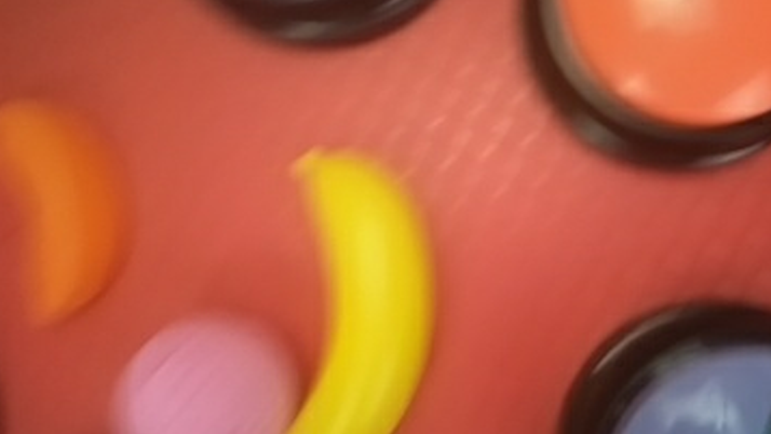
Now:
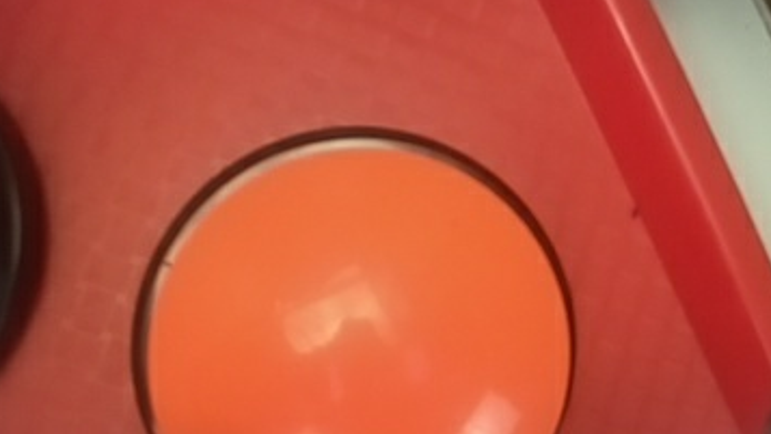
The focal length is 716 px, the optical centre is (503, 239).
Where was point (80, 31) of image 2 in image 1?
out of view
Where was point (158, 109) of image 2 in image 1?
out of view
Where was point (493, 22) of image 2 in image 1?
out of view
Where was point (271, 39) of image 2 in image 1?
out of view
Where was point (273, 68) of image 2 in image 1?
out of view
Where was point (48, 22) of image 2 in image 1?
out of view
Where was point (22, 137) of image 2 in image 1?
out of view
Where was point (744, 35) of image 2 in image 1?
out of view
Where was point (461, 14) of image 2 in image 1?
out of view
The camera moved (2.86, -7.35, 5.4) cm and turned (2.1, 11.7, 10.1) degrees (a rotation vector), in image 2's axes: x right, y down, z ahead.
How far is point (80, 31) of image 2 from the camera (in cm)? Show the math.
Match in image 1: out of view, so can't triangulate
Estimated depth ≈ 13.4 cm
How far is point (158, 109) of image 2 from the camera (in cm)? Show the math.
Match in image 1: out of view, so can't triangulate
Estimated depth ≈ 13.7 cm
